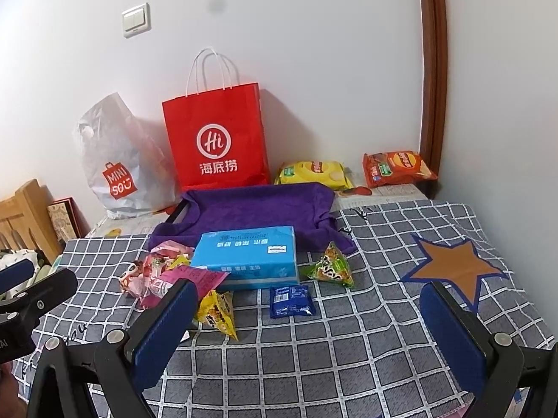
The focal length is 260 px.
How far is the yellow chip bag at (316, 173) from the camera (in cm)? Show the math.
True size ≈ 16.5 cm
Endpoints: (280, 170), (345, 176)
Size in pixels = √((345 - 280)² + (176 - 170)²) = 65 px
Distance from the camera = focal length · true size / size in pixels = 260 · 16.5 / 65 = 66.0 cm
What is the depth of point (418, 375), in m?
0.226
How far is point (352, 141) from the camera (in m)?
0.715
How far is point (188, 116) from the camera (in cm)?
53.0
